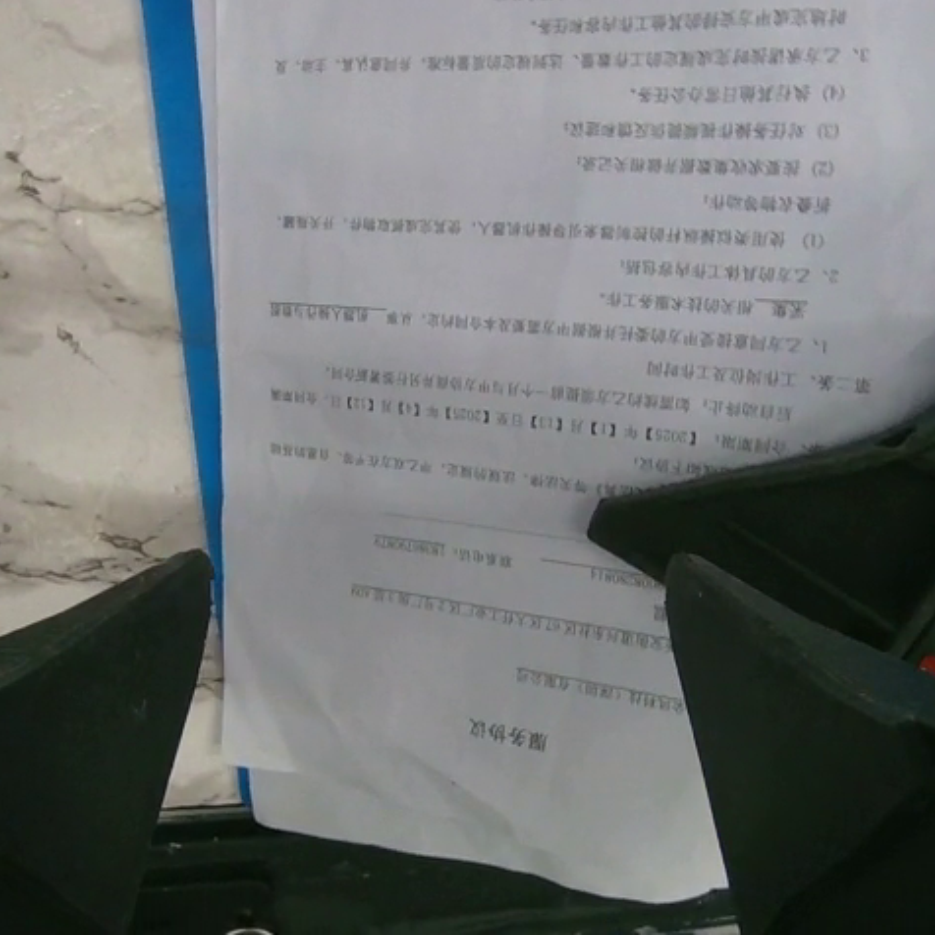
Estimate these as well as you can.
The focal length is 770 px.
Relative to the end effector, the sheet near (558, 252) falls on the right.
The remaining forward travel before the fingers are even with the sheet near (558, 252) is 0.108 m.
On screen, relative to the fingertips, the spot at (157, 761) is lower.
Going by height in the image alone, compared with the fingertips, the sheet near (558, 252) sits higher.
